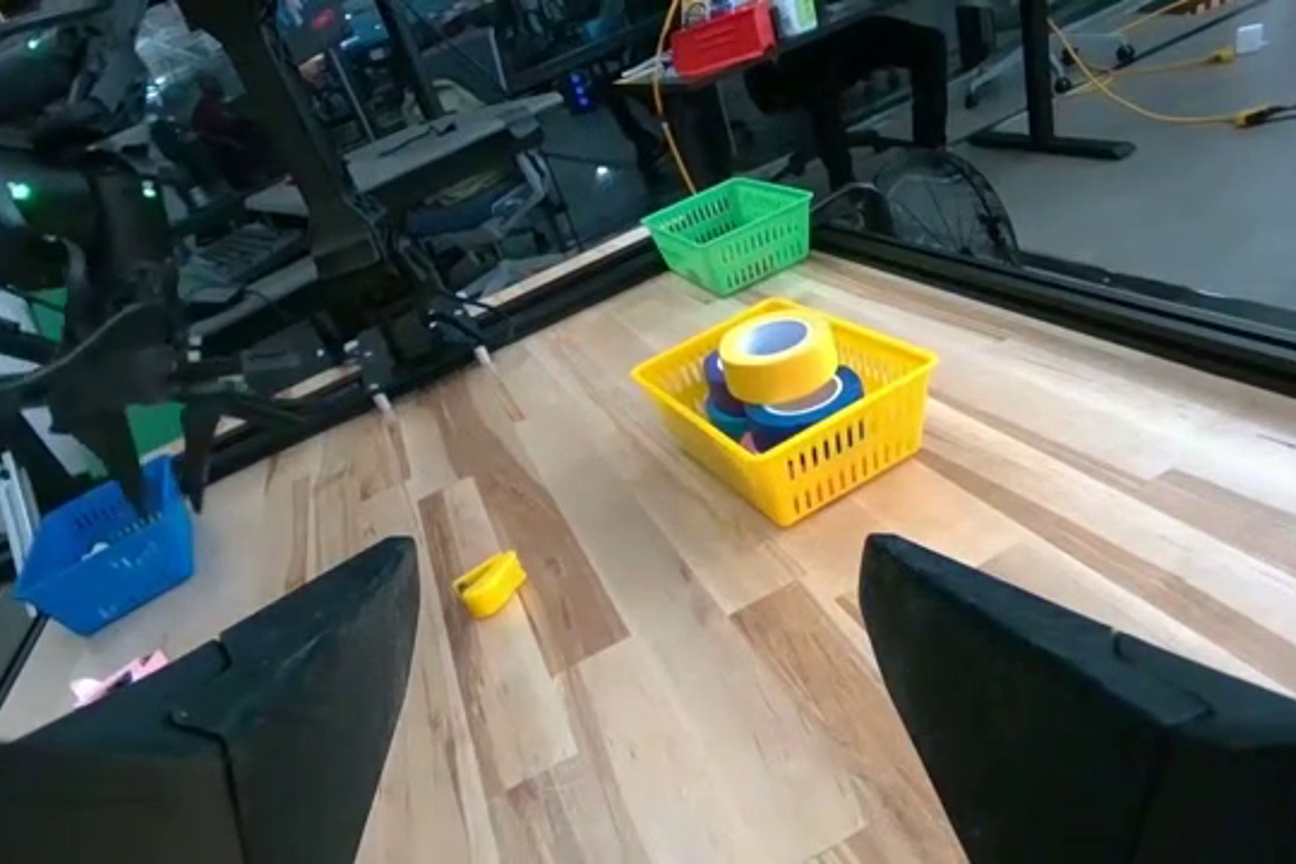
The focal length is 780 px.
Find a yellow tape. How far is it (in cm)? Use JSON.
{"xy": [774, 346], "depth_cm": 43.0}
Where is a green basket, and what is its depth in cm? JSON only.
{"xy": [733, 236], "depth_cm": 66.3}
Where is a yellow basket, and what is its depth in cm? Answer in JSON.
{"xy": [790, 478], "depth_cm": 38.2}
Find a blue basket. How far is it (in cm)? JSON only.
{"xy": [80, 586], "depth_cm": 56.6}
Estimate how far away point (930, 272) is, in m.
0.576
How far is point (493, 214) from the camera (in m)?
3.540
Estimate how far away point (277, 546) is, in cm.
59.5
